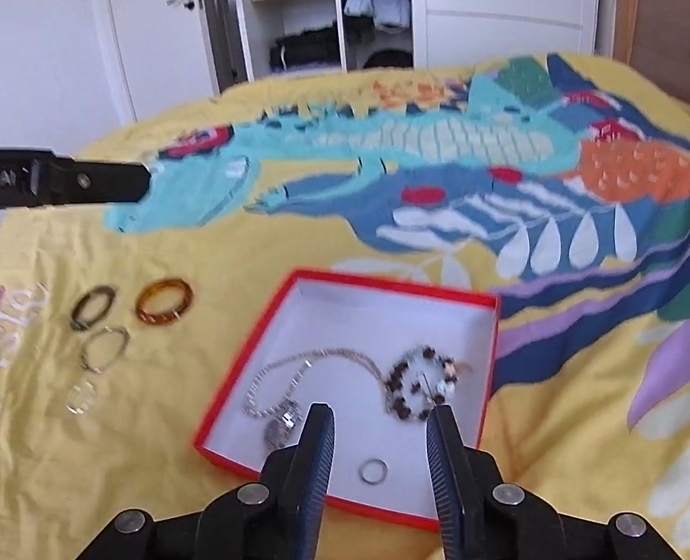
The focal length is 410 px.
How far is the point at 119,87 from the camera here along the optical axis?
6.927ft

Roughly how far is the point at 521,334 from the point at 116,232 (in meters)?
0.628

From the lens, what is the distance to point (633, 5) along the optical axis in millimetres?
859

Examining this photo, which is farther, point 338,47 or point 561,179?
point 338,47

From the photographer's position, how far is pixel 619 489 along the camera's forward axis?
0.218 meters

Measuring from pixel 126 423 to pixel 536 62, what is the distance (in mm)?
1160

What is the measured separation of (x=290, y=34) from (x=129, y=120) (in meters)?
1.238

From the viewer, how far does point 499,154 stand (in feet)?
2.112

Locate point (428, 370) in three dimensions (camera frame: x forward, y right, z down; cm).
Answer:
(34.1, 7.1, 7.8)

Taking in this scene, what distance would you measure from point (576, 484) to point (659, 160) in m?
0.493

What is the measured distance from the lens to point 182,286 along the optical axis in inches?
18.79

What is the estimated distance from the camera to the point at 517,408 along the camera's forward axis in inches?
11.74

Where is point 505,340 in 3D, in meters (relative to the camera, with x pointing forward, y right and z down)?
(0.354, 0.147, 0.054)

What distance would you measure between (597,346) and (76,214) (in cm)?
89.2

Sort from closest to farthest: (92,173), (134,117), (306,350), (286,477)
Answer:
(286,477), (92,173), (306,350), (134,117)

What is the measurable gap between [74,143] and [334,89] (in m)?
1.754

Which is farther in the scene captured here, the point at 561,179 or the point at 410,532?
the point at 561,179

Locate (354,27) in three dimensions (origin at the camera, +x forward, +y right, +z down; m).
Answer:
(1.459, 0.018, -1.040)

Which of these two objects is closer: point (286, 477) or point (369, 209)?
point (286, 477)

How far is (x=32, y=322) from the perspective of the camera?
18.56 inches

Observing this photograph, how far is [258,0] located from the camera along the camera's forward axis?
1438 mm

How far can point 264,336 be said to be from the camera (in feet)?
1.224

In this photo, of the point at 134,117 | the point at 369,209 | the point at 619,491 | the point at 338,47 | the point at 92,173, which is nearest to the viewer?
the point at 92,173
